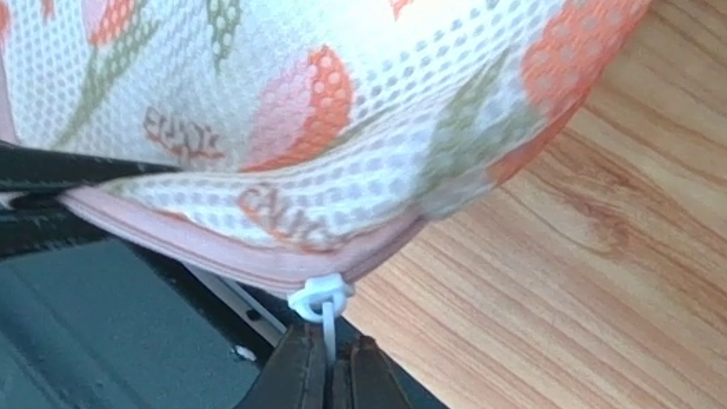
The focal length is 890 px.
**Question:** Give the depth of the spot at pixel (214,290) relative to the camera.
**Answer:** 9.7 in.

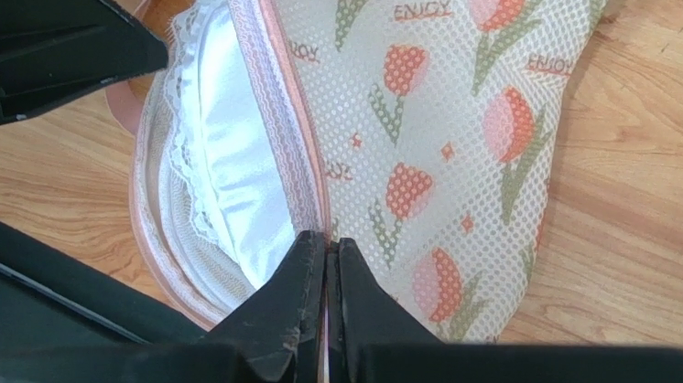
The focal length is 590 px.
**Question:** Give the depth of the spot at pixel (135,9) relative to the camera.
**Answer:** 12.7 in.

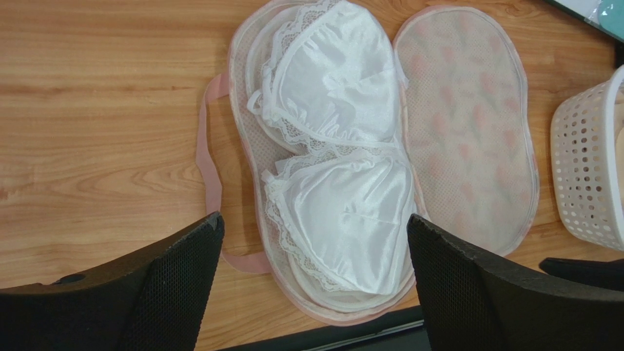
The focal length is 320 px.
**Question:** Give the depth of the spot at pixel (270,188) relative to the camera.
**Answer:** 10.9 in.

